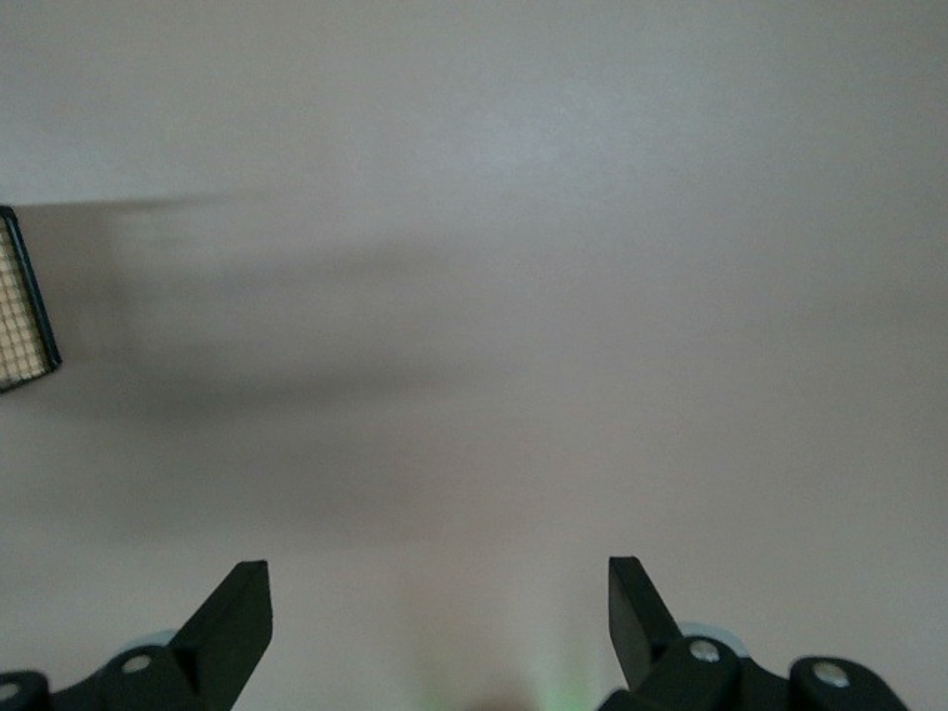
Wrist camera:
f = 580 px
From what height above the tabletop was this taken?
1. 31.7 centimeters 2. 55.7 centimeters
2.
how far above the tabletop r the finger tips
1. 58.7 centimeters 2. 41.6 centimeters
2.
